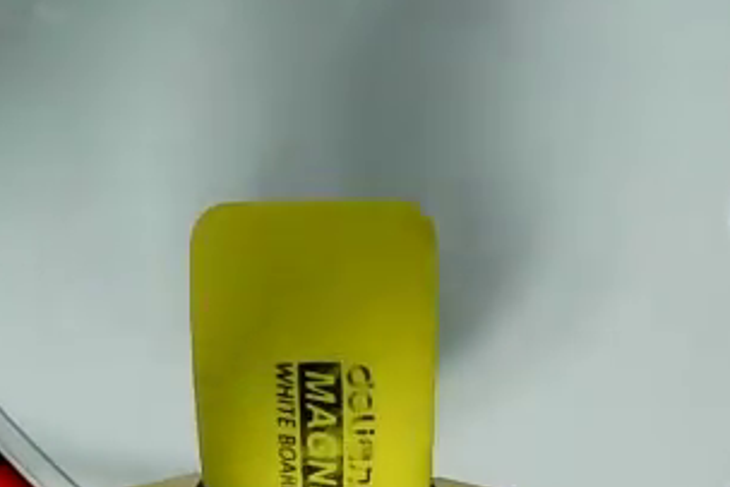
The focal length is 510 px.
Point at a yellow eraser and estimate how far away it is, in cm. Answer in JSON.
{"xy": [313, 291], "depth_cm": 9.2}
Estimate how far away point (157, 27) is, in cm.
17.2
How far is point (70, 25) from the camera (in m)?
0.17
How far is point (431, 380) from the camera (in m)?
0.09
